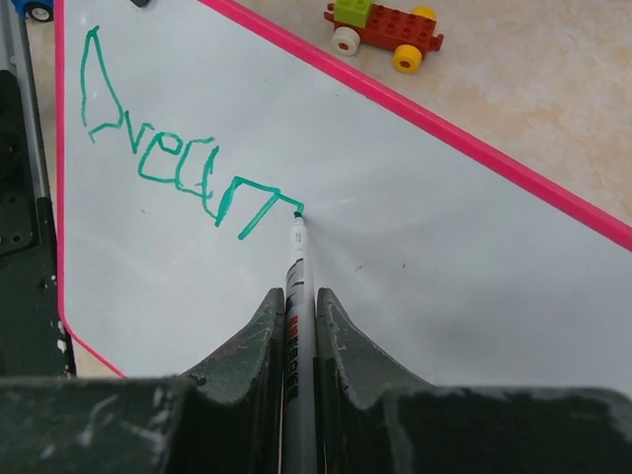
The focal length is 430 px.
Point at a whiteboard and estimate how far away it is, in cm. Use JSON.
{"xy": [503, 286], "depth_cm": 16.7}
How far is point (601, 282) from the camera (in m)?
0.150
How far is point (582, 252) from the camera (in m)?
0.149
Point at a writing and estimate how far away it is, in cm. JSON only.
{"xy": [166, 142], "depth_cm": 21.1}
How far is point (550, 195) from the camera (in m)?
0.145
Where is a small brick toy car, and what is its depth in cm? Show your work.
Pixel: (369, 24)
Edge pixels: (334, 30), (442, 42)
Apparent size = sqrt((442 - 334)^2 + (42 - 30)^2) = 109 px
Real size: about 10.6 cm
Distance from the camera = focal length * real size / apparent size = 430 * 10.6 / 109 = 41.8 cm
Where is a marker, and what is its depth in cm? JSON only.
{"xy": [299, 441], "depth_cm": 9.1}
